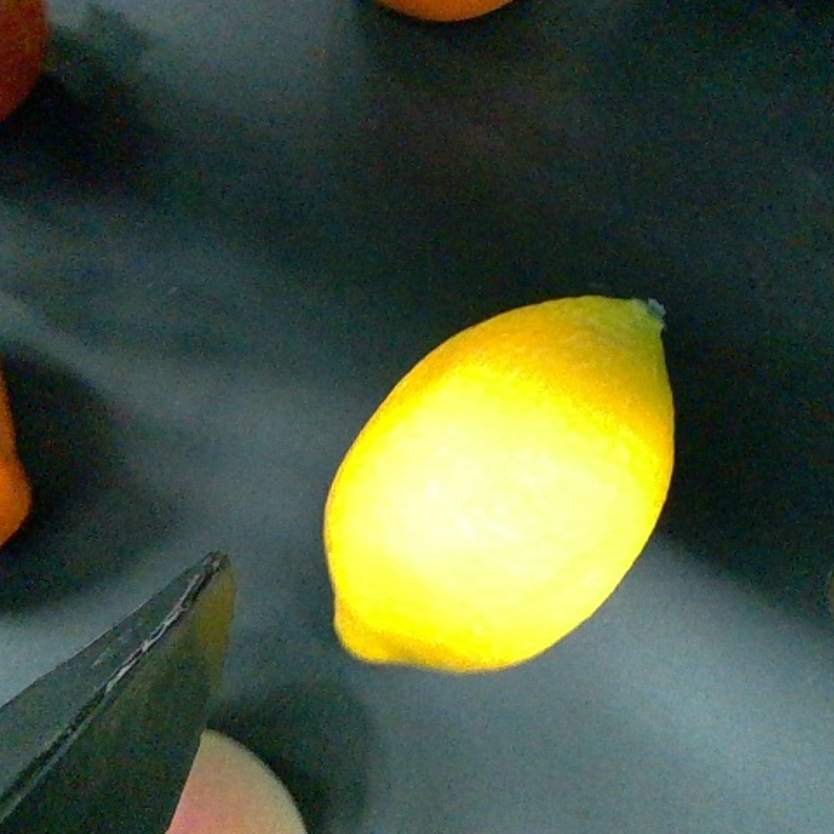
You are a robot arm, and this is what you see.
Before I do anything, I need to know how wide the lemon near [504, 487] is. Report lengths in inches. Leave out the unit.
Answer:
2.7
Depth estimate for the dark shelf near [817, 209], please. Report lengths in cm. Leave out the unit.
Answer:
22.0
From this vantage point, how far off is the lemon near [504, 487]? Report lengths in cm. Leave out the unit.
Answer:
12.1
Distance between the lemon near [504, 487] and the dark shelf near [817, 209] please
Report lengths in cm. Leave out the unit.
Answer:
16.6
